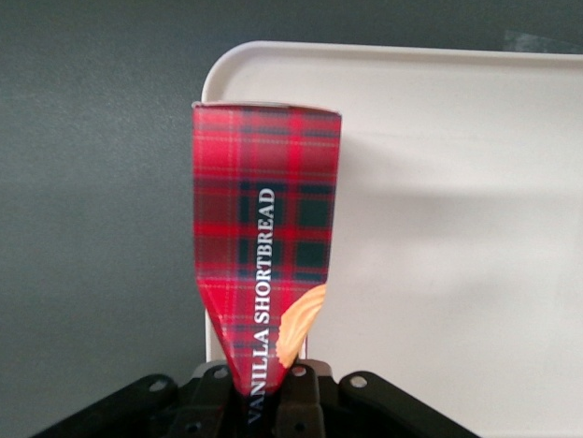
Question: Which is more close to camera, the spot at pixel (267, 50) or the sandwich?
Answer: I'd need a view that shows the sandwich, and this one doesn't.

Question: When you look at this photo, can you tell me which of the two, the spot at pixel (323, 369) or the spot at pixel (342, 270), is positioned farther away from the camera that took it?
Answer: The spot at pixel (342, 270), I'd say.

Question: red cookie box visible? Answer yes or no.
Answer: yes

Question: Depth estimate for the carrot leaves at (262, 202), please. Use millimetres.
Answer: The camera can't see the carrot leaves from here.

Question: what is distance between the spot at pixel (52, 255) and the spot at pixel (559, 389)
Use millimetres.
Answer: Looks like 368 millimeters.

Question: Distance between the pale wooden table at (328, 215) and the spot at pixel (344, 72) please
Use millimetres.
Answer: I'd need a view that shows the pale wooden table, and this one doesn't.

